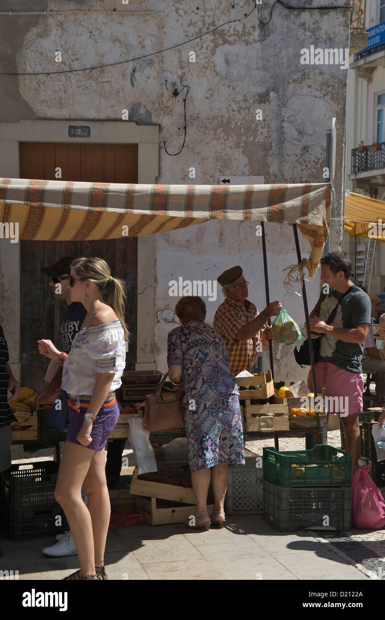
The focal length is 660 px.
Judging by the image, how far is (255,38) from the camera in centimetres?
847

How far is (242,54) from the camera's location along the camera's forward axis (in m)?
8.45

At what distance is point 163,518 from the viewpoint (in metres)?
4.97

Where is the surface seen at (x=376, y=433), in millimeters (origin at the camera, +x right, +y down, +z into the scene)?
(1427, 961, 5109)

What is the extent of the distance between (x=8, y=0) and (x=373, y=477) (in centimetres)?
706

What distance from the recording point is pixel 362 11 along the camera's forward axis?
14047 mm

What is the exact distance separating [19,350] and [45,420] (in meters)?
3.63

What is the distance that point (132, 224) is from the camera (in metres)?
5.77

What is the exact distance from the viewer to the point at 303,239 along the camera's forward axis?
8.56m

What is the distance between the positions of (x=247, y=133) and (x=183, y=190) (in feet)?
14.0

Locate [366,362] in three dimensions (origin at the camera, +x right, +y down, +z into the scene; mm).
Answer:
(2320, 701, 8797)

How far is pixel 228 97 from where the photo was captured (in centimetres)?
847

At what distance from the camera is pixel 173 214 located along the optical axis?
455cm

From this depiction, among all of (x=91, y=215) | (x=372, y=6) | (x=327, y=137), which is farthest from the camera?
(x=372, y=6)

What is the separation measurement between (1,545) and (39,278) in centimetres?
442

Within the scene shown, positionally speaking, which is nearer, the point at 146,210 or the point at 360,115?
the point at 146,210

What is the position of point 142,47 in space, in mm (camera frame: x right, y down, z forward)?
(-625, -3311, 8312)

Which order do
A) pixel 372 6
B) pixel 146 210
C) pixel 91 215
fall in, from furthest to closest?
pixel 372 6, pixel 91 215, pixel 146 210

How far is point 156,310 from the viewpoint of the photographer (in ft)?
27.7

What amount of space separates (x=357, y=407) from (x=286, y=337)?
0.81 meters

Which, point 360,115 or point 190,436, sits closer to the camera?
point 190,436

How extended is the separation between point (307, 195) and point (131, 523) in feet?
9.08
